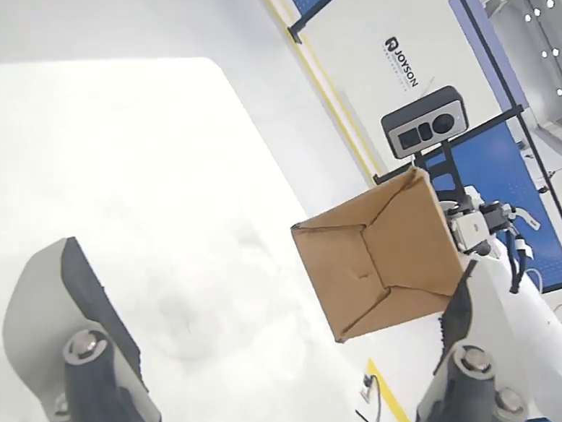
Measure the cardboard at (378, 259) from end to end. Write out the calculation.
Physical size: about 8.4 cm
Opposite edges: (313, 286), (448, 231)
Apparent size = sqrt((448 - 313)^2 + (286 - 231)^2) = 146 px
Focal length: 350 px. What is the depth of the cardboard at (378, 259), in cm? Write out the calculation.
Depth = focal length * physical size / apparent size = 350 * 8.4 / 146 = 20.1 cm
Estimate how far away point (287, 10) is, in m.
2.807
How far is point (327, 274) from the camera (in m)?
0.217
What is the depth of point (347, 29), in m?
2.699
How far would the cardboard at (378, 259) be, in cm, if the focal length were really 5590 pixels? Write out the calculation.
Depth = focal length * physical size / apparent size = 5590 * 8.4 / 146 = 321.6 cm
